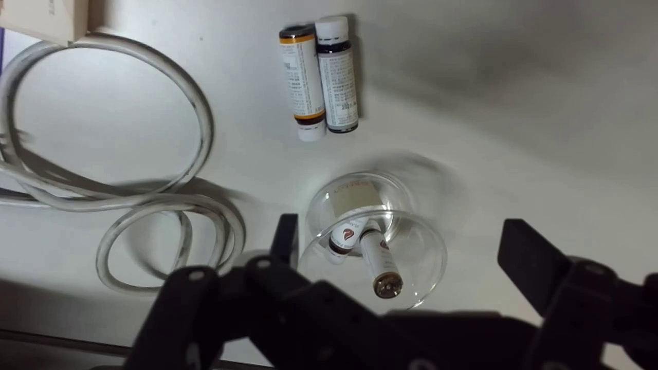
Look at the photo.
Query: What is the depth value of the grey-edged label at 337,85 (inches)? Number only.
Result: 10.4
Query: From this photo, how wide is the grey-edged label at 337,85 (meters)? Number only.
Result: 0.024
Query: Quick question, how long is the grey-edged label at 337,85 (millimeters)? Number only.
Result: 54
